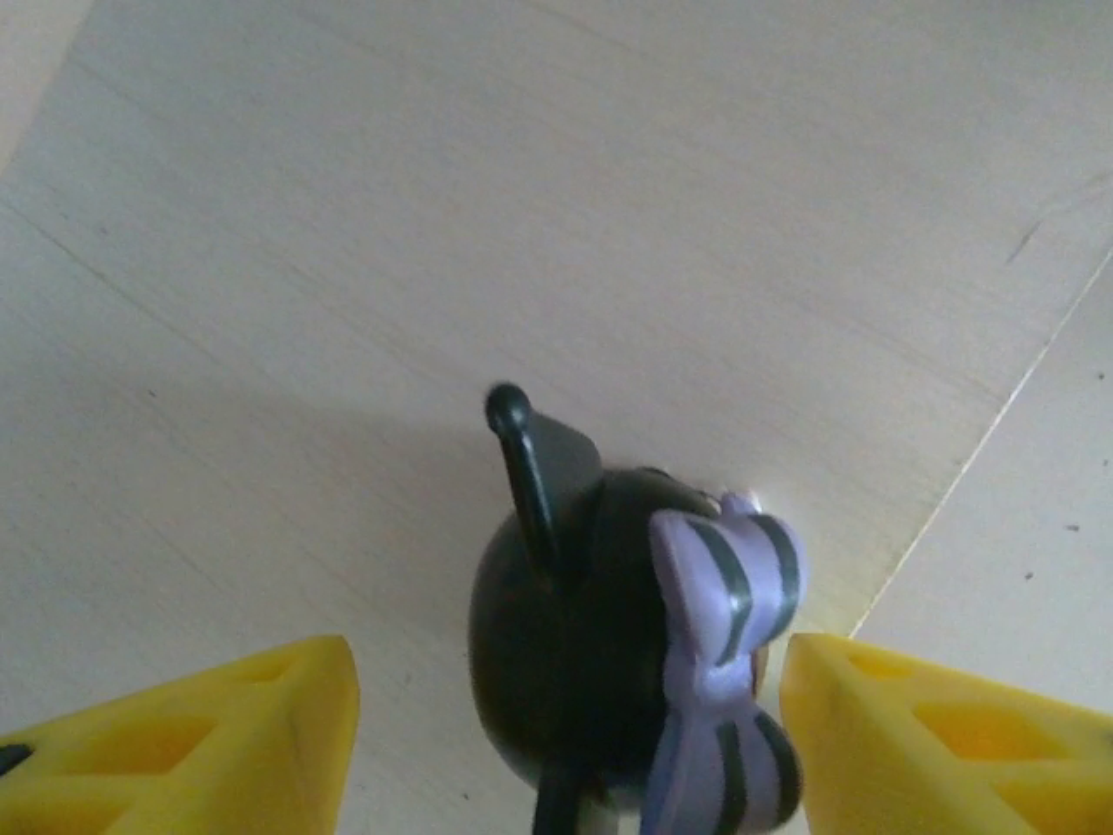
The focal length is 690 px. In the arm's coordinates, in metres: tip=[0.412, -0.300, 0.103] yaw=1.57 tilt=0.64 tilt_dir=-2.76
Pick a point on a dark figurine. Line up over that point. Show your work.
Dark figurine: pixel (632, 595)
Where the gripper would land: (568, 671)
Gap right in the picture: about 0.013 m
Gap up in the picture: about 0.013 m
Picture right, in the arm's axes = (cos(yaw), sin(yaw)) = (cos(1.57), sin(1.57)) = (0.001, 1.000)
Picture up, in the arm's axes = (-sin(yaw), cos(yaw)) = (-1.000, 0.001)
Move = gap right * picture right + gap up * picture up = 0.013 * (0.001, 1.000) + 0.013 * (-1.000, 0.001) = (-0.013, 0.013) m
Target = tip + move = (0.412, -0.300) + (-0.013, 0.013) = (0.399, -0.287) m
Distance to move = sqrt((-0.013)^2 + 0.013^2) = 0.018 m
Lined up before moving (within 0.02 m)? 0.018 < 0.02, so yes
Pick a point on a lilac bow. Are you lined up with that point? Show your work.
Lilac bow: pixel (724, 774)
Where the gripper would land: (568, 671)
Gap right in the picture: about 0.022 m
Gap up in the picture: about -0.001 m
Picture right, in the arm's axes = (cos(yaw), sin(yaw)) = (cos(1.57), sin(1.57)) = (0.001, 1.000)
Picture up, in the arm's axes = (-sin(yaw), cos(yaw)) = (-1.000, 0.001)
Move = gap right * picture right + gap up * picture up = 0.022 * (0.001, 1.000) + (-0.001) * (-1.000, 0.001) = (0.001, 0.022) m
Target = tip + move = (0.412, -0.300) + (0.001, 0.022) = (0.413, -0.278) m
Distance to move = sqrt(0.001^2 + 0.022^2) = 0.022 m
Lined up (within 0.02 m)? 0.022 >= 0.02, so no
